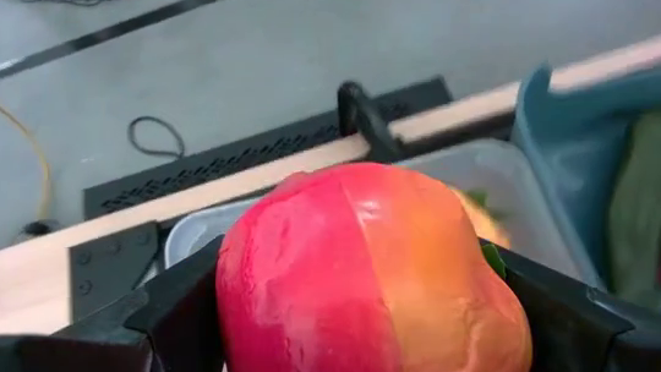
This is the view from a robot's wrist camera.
Question: Given pixel (553, 236) and the red-and-orange fruit located at (375, 289), return the one farther from the camera.
Answer: Pixel (553, 236)

Question: Say whether pixel (306, 279) sits closer to the lens than pixel (15, 39) does. True or false?
Answer: True

Question: Find the depth of pixel (234, 296).
Answer: 73 millimeters

Question: Which one's further back, pixel (634, 162) or pixel (427, 355)?
Answer: Pixel (634, 162)

Question: what depth is pixel (64, 212) at
Answer: 1184 millimeters

Question: In three-dimensional space, how far apart are the red-and-orange fruit located at (375, 289) and pixel (634, 162)?
Answer: 229 millimeters

Question: Tell me how far it is between pixel (427, 355) and pixel (64, 212).
Answer: 1401 millimeters

